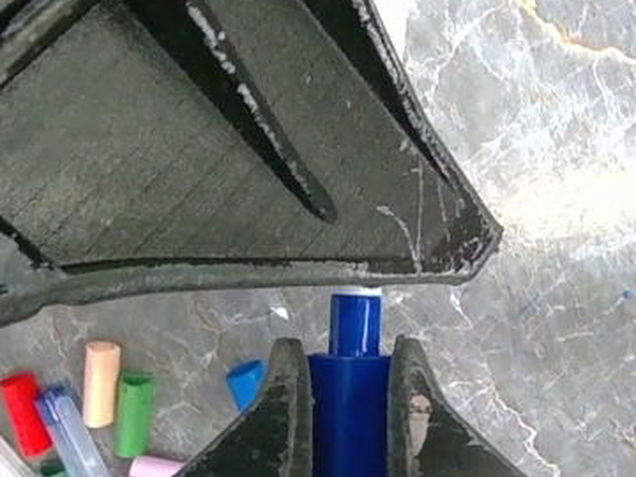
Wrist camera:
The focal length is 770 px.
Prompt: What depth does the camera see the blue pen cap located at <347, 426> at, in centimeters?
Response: 10.0 cm

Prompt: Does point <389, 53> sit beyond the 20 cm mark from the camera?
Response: no

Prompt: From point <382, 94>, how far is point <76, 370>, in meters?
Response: 0.214 m

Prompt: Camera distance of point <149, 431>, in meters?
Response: 0.298 m

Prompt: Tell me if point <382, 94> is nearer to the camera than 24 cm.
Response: yes

